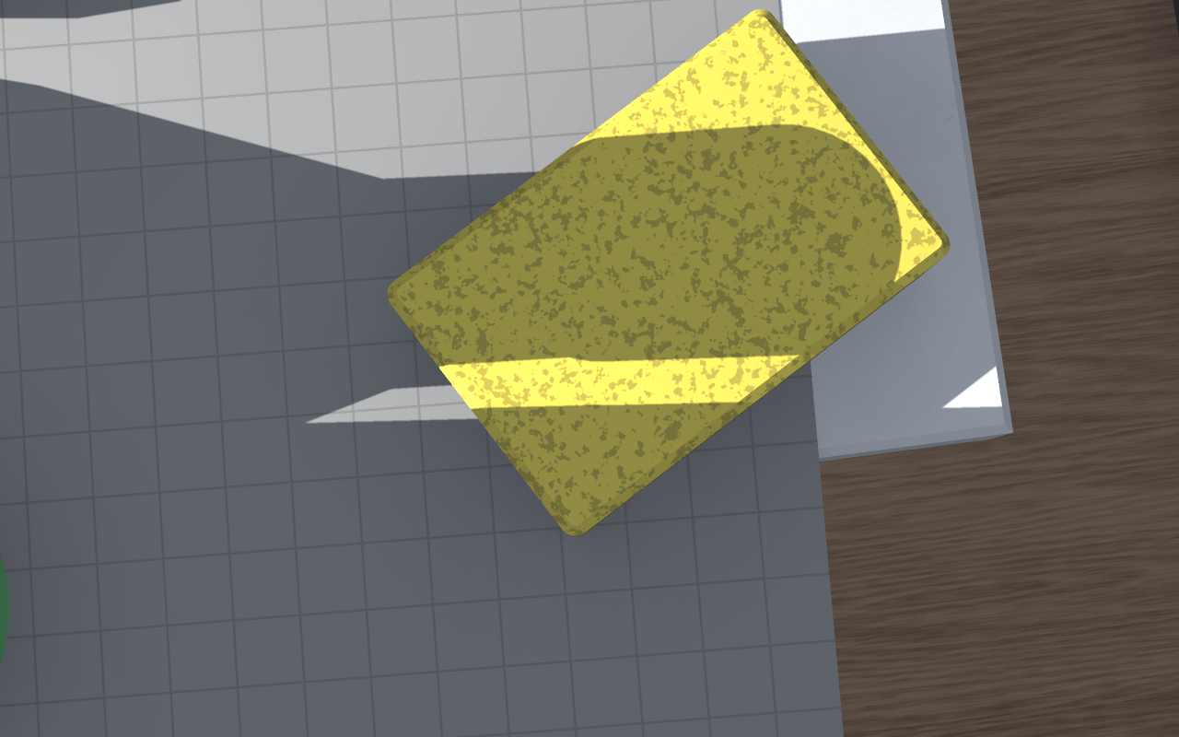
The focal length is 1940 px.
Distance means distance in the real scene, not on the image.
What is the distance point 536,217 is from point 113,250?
97mm

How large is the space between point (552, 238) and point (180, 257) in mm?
87

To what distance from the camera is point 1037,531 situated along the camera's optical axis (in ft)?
3.508

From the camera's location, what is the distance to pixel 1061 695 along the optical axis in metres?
1.061

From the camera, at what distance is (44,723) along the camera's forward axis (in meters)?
0.408

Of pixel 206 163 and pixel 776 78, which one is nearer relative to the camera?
pixel 776 78

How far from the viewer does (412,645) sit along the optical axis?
410 mm

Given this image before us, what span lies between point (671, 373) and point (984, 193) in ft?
2.426

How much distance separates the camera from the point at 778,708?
40.9cm

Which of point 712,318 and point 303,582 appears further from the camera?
point 303,582

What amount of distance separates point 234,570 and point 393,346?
5.8 centimetres

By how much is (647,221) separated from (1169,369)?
0.759m

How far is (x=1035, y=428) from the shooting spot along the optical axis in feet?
3.525

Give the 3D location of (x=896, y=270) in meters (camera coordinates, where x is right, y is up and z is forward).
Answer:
(0.061, 0.020, 0.385)

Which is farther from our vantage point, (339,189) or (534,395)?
(339,189)

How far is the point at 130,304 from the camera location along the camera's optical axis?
1.366ft

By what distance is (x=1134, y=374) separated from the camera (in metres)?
1.077

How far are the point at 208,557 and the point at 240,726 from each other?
36 mm

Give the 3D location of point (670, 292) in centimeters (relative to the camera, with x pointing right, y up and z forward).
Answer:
(1.6, 1.5, 38.5)

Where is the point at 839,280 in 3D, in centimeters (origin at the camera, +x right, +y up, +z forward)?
(5.0, 1.8, 38.5)

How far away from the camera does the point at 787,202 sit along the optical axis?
0.387 meters
